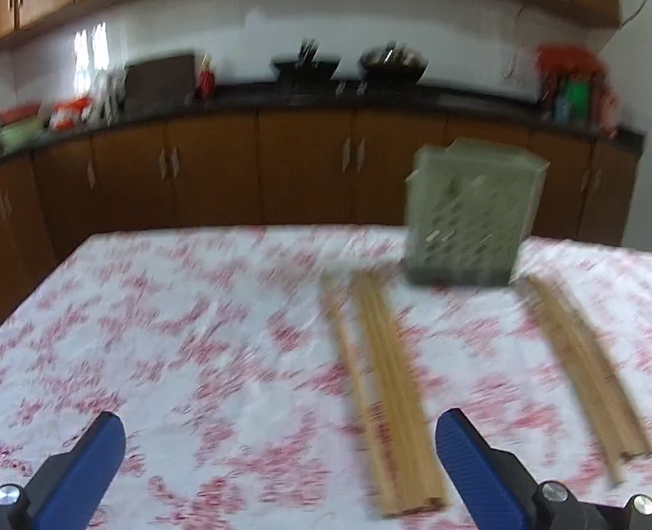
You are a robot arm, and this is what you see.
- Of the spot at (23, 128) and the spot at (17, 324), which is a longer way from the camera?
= spot at (23, 128)
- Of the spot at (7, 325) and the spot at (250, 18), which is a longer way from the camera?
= spot at (250, 18)
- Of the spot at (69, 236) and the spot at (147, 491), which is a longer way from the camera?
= spot at (69, 236)
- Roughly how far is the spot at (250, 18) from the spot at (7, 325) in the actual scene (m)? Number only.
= 1.98
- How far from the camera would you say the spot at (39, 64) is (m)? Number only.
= 1.66
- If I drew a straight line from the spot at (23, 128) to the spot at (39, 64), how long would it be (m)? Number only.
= 0.56
